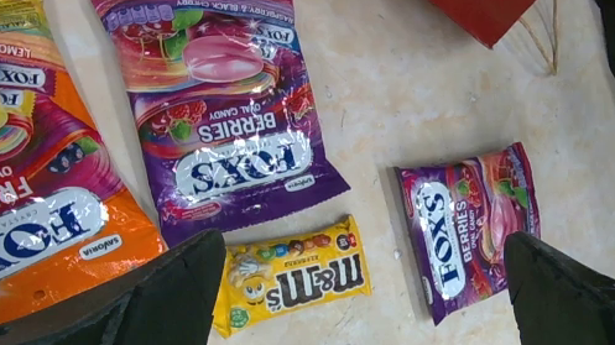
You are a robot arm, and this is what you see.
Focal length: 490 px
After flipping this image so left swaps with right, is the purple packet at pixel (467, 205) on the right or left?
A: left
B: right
A
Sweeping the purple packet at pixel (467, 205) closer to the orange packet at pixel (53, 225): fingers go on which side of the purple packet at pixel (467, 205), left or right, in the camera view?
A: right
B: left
A
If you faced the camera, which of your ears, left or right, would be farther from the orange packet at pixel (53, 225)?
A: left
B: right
A
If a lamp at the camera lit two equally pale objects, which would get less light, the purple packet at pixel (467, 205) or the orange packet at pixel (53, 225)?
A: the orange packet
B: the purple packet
B
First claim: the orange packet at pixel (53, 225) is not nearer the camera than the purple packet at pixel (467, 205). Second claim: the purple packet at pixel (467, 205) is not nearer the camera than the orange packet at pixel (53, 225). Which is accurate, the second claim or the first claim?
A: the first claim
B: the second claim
B
